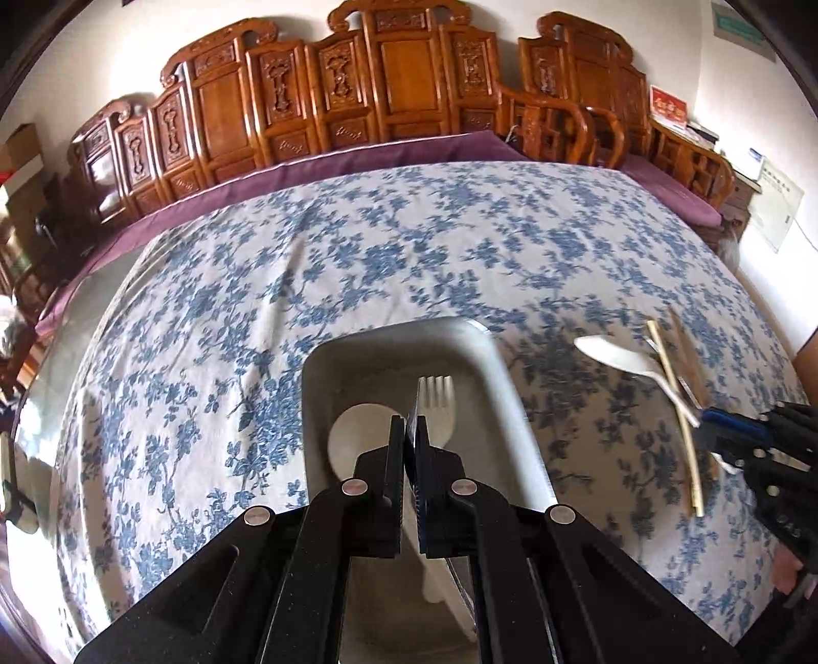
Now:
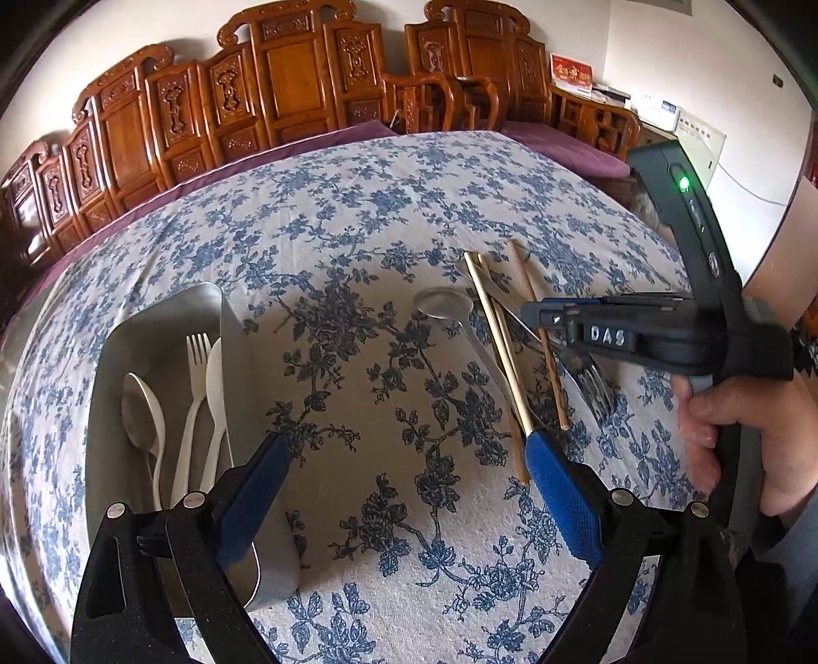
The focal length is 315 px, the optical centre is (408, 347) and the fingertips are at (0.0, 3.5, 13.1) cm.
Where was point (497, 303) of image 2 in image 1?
[676, 375]
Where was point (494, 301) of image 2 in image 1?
[675, 373]
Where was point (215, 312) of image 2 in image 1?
[469, 351]
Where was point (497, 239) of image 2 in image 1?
[661, 306]
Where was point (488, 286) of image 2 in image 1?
[669, 358]
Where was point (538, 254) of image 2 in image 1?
[689, 325]
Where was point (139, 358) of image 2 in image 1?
[332, 378]
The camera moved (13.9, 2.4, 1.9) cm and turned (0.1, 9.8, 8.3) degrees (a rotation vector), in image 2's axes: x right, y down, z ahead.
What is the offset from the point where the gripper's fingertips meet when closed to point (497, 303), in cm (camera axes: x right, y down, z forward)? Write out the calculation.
Same point in image 1: (676, 375)
Lens distortion: too large to triangulate
Estimated depth ~ 23.3 cm
Right of the camera ~ 6.8 cm
Down from the camera ~ -3.4 cm
From the fingertips = (right, down, depth) - fingertips = (6.8, -3.4, 23.3) - (0.0, 3.5, 13.1) = (6.8, -6.9, 10.2) cm
Is that point where the fingertips would close? no
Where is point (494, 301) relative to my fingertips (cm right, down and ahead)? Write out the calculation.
Same point in image 1: (675, 373)
Lens distortion: too large to triangulate
Estimated depth ~ 23.3 cm
Right of the camera ~ 6.6 cm
Down from the camera ~ -3.6 cm
From the fingertips = (right, down, depth) - fingertips = (6.6, -3.6, 23.3) - (0.0, 3.5, 13.1) = (6.6, -7.1, 10.2) cm
Is that point where the fingertips would close? no
